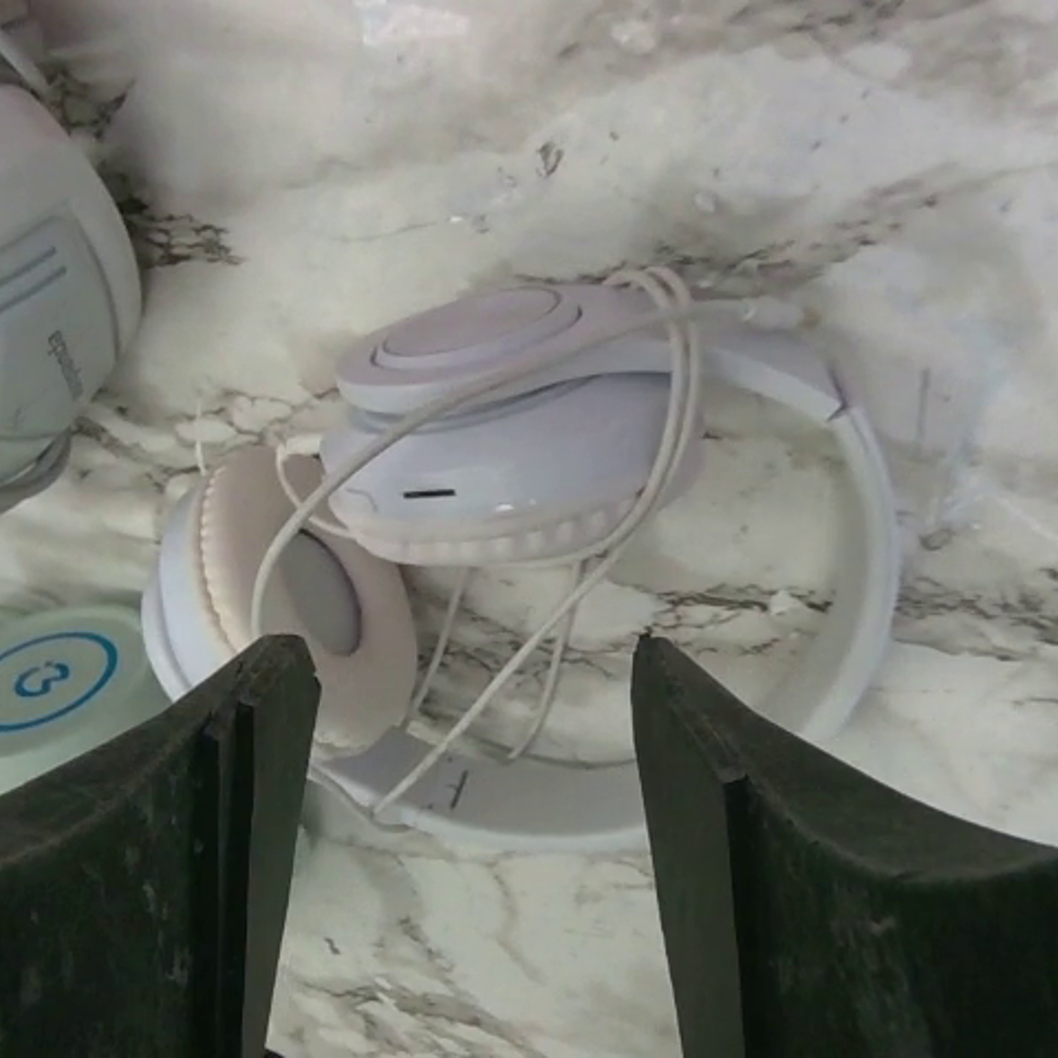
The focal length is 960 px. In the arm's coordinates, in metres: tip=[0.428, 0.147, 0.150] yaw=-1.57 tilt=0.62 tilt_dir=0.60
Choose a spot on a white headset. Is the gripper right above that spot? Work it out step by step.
White headset: at (508, 450)
Going straight down, the gripper lands at: (586, 528)
Offset right in the image ≈ -0.016 m
Offset up in the image ≈ 0.016 m
Image right, in the arm's axes = (cos(yaw), sin(yaw)) = (cos(-1.57), sin(-1.57)) = (0.001, -1.000)
Image up, in the arm's axes = (-sin(yaw), cos(yaw)) = (1.000, 0.001)
Move = offset right × image right + offset up × image up = -0.016 × (0.001, -1.000) + 0.016 × (1.000, 0.001) = (0.016, 0.016) m
New position = tip + move = (0.428, 0.147) + (0.016, 0.016) = (0.444, 0.163) m
Length of the move = √(0.016² + 0.016²) = 0.023 m
Lined up (within 0.02 m)? 0.023 ≥ 0.02, so no
